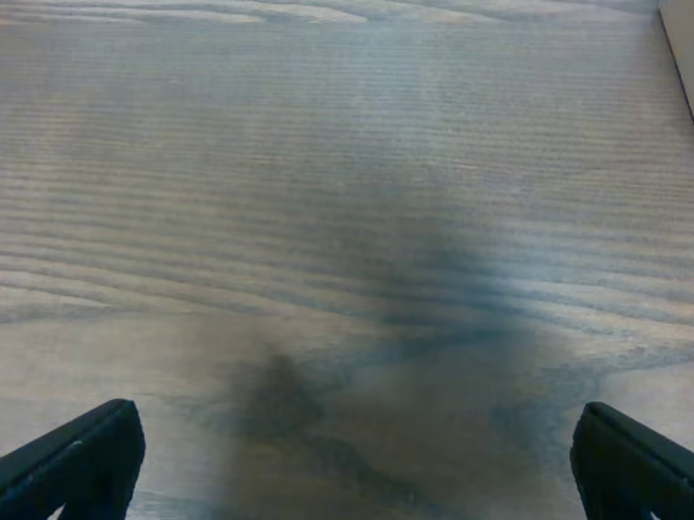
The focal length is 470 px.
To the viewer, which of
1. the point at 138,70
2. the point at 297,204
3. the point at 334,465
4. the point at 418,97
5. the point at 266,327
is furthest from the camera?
the point at 138,70

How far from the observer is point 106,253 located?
21.3cm

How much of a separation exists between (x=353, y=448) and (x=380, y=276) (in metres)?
0.068

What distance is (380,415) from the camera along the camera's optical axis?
0.562 feet

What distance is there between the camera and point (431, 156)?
22.1 centimetres

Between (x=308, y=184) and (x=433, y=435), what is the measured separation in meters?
0.122

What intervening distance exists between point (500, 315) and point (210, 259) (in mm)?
124

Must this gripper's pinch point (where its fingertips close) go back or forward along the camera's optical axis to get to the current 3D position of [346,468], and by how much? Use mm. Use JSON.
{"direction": "forward", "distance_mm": 69}

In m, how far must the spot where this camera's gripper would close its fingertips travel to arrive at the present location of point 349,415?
0.080

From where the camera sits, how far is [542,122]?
0.225 metres

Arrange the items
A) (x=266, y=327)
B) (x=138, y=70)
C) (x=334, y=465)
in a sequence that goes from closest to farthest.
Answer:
(x=334, y=465), (x=266, y=327), (x=138, y=70)

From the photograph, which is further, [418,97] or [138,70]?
[138,70]

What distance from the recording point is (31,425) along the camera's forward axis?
181mm

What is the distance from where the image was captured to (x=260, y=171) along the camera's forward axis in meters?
0.226

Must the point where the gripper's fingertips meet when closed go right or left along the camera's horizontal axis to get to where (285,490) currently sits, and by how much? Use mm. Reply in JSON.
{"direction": "left", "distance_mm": 22}

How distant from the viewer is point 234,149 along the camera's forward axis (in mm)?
234

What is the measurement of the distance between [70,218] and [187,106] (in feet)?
0.269

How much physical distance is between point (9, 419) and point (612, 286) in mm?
243

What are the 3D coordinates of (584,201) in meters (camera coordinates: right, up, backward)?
(0.105, 0.026, -0.204)

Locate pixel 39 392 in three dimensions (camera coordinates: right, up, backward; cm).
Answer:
(-12.2, -5.2, -18.6)

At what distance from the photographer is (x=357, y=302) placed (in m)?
0.192

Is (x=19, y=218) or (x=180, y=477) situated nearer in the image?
(x=180, y=477)

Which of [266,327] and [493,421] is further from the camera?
[266,327]

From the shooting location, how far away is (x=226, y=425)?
17.4cm

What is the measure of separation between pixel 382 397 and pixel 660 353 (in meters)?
0.105

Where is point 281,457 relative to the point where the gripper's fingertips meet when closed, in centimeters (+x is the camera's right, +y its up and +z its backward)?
(-2.4, -3.7, -7.3)

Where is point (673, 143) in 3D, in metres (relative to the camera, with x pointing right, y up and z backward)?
(0.151, 0.054, -0.214)
